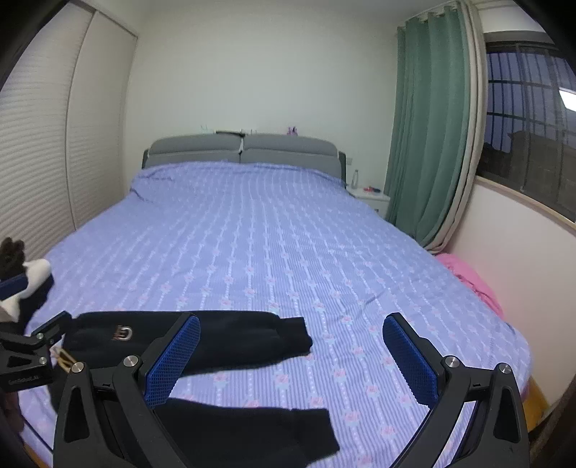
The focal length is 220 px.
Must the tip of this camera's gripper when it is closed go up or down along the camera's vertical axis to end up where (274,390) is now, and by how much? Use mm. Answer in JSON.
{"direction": "down", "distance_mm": 187}

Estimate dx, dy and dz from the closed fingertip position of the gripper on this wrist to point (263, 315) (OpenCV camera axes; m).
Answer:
(-0.053, 0.090, 0.272)

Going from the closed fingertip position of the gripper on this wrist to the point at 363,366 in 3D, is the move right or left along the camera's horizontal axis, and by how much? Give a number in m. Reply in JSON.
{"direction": "right", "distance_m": 0.131}

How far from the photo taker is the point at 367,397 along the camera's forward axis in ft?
0.94

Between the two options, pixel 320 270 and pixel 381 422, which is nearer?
pixel 381 422

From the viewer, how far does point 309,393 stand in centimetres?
29.5

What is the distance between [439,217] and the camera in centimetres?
138.0

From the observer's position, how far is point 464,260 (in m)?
1.25

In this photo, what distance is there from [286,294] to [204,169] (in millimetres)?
1301

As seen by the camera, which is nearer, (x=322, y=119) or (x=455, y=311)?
(x=455, y=311)

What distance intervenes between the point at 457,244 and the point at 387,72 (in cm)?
192.8

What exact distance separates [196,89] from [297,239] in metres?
1.96

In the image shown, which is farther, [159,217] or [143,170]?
[143,170]

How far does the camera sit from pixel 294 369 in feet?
1.09

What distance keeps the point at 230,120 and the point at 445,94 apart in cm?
193.9

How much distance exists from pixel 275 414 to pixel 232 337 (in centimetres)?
15.1

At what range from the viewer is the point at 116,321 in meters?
0.32

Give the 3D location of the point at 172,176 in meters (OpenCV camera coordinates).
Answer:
(-0.827, -0.501, 1.334)

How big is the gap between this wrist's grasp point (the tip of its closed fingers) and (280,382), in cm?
25.4

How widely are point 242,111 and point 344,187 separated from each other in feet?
3.98

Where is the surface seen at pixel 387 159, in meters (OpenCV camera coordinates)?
(1.074, -0.981, 2.145)

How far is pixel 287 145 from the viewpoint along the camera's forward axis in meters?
1.80

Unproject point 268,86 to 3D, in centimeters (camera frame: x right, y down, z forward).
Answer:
(-21.4, -154.8, 169.9)

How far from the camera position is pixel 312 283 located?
55.0cm

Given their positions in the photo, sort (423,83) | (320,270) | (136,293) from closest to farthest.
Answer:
(136,293) → (320,270) → (423,83)

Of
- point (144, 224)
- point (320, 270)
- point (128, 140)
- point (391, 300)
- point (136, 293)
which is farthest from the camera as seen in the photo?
point (128, 140)

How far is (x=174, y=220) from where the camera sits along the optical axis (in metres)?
0.80
